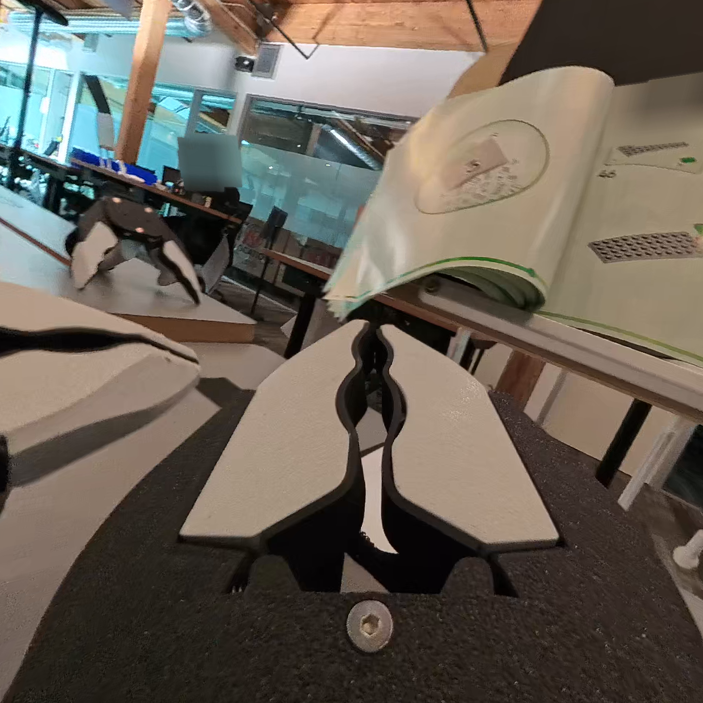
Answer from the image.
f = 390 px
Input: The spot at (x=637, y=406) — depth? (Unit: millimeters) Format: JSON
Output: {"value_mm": 1137}
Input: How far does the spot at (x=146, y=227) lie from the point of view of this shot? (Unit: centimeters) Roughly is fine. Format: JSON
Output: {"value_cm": 53}
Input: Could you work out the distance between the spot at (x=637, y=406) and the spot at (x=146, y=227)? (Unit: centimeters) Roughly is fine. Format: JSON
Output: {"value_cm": 133}
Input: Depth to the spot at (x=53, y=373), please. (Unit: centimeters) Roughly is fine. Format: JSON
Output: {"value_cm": 9}
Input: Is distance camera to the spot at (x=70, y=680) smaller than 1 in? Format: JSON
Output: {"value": false}
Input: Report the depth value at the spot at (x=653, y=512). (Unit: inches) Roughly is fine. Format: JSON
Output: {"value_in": 95}
